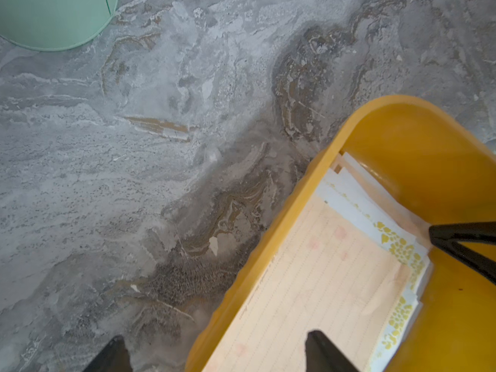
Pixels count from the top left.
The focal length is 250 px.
<question>If we only count the gripper's forward direction, how far is the yellow tub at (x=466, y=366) from the fingertips?</question>
<answer>Approximately 3.9 cm</answer>
<question>Gripper needs to go left or right to reach the yellow tub?</question>
<answer>Right</answer>
